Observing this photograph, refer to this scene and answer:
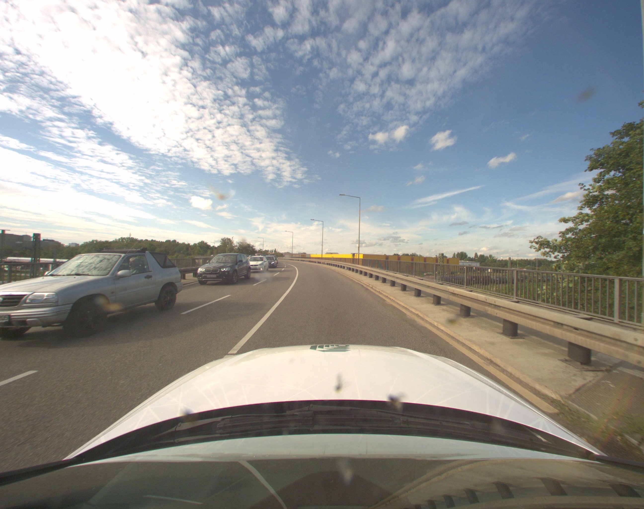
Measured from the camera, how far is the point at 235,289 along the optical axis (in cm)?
1084

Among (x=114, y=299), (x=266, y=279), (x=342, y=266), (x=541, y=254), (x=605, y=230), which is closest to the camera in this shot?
(x=114, y=299)

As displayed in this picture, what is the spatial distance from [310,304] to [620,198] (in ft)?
37.1

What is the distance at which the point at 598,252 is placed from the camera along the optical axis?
7.02m

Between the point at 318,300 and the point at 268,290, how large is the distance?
320 cm

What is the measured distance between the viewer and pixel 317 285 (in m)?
12.1

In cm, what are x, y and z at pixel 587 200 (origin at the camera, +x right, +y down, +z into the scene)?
(1158, -231, 1070)

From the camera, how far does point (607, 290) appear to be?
230 inches

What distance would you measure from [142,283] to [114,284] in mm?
741

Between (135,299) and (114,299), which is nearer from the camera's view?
(114,299)

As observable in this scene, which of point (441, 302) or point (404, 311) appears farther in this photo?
point (441, 302)

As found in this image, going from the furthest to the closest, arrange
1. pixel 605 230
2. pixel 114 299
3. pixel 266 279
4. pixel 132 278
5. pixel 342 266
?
pixel 342 266
pixel 266 279
pixel 605 230
pixel 132 278
pixel 114 299

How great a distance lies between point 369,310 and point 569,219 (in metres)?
12.2

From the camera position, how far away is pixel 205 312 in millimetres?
6532

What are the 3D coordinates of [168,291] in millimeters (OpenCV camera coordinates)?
(-4514, 1091, 6861)

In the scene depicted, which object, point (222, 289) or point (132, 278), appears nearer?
point (132, 278)

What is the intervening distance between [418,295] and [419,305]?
1.48m

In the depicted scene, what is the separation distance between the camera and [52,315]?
13.7 ft

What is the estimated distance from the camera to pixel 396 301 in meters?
7.69

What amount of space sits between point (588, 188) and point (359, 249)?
20.9 meters

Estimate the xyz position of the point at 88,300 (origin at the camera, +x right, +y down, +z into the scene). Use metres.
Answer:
(-4.70, 0.93, 4.75)

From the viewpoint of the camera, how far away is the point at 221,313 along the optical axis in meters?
6.35

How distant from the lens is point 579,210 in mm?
11300
